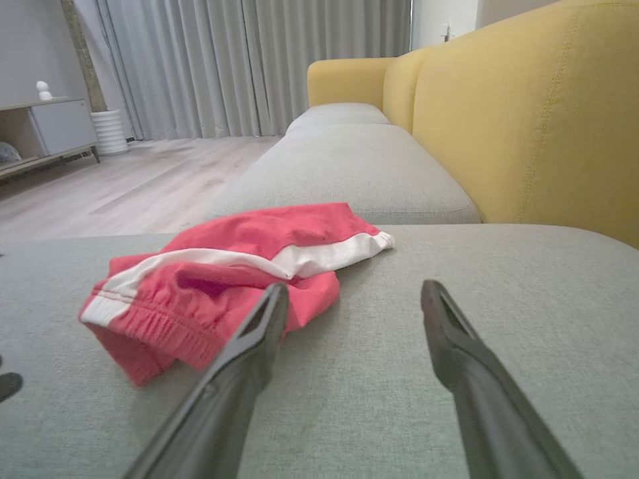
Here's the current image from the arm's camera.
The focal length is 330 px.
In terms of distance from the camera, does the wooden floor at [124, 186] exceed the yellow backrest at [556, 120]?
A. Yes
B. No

A

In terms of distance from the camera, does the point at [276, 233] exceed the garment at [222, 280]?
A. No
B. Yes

B

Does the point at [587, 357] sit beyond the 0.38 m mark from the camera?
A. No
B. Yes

A

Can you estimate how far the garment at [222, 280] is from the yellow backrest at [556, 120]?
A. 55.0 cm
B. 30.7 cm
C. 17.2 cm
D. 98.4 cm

A

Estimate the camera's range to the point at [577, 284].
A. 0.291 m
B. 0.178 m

A

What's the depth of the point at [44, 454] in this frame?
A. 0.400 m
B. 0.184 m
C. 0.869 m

B

